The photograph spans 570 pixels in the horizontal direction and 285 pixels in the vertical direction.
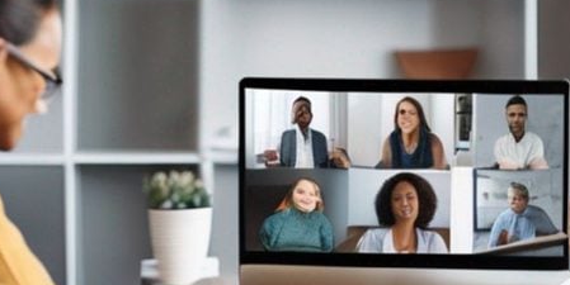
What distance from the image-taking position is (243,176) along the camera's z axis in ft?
6.58

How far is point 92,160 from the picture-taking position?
341 centimetres

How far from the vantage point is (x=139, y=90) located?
12.2ft

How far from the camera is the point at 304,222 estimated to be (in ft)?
6.49

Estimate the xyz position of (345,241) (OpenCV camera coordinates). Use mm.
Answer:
(98, 159, 1956)

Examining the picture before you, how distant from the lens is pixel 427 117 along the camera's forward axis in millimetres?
1939

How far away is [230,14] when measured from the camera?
371 cm

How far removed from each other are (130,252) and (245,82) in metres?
1.85

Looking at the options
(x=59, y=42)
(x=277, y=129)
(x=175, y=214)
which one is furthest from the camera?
(x=175, y=214)

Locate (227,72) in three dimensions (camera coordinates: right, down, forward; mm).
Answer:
(-172, -212, 3719)

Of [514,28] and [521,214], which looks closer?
[521,214]

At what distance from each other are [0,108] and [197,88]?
2.03m

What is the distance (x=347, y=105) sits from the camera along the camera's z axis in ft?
6.47

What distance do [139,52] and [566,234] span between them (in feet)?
6.73

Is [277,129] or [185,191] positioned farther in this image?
[185,191]

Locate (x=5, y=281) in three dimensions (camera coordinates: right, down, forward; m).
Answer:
(-0.32, 0.16, 1.46)

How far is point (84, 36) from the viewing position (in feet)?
12.2

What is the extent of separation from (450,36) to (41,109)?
2227 millimetres

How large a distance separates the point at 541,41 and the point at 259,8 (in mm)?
885

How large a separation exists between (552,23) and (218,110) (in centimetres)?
108

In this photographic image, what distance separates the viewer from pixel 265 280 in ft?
6.52

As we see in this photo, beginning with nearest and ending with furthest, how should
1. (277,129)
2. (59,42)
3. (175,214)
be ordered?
(59,42) → (277,129) → (175,214)
